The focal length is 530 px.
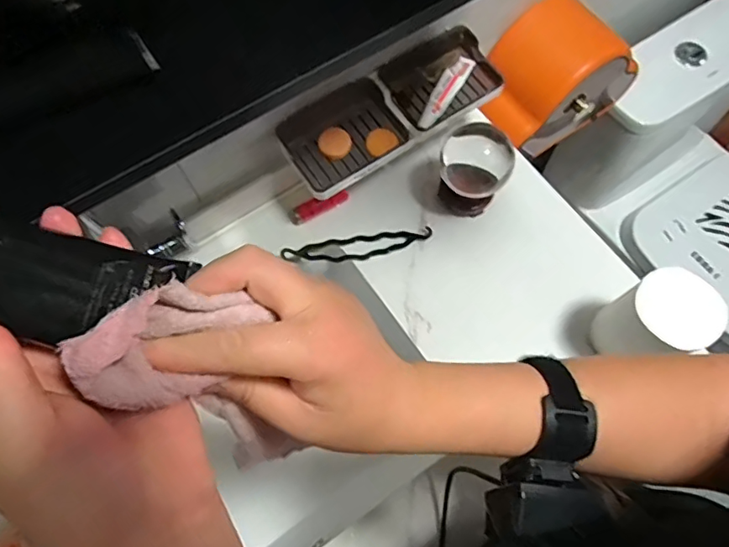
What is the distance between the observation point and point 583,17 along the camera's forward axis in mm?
729

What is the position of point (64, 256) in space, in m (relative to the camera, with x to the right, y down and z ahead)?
(-0.127, -0.007, 0.224)

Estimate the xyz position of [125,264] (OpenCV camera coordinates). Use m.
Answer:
(-0.108, -0.004, 0.239)

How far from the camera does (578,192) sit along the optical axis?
4.275 ft

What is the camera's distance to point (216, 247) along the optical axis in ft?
2.20

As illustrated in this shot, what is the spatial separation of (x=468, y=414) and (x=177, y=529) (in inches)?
6.45

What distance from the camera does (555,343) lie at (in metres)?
0.65

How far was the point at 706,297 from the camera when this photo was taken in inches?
20.42

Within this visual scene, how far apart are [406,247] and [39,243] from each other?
50.0cm

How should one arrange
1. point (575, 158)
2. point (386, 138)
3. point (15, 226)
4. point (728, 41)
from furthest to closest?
point (575, 158) > point (728, 41) > point (386, 138) > point (15, 226)

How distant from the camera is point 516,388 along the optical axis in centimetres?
32.5

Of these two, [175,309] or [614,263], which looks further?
[614,263]

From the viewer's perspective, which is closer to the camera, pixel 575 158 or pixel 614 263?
pixel 614 263

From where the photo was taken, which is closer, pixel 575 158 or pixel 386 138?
pixel 386 138

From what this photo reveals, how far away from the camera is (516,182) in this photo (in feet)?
2.23

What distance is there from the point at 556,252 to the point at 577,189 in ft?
2.28

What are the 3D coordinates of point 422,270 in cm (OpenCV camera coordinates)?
(7.3, -0.4, 67.4)

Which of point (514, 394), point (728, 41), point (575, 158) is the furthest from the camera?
point (575, 158)

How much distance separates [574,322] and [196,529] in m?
0.54

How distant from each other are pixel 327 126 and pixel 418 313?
0.25 metres

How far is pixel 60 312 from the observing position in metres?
0.22

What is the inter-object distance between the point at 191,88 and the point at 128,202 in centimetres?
14.2

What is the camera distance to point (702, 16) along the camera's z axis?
1.02 metres
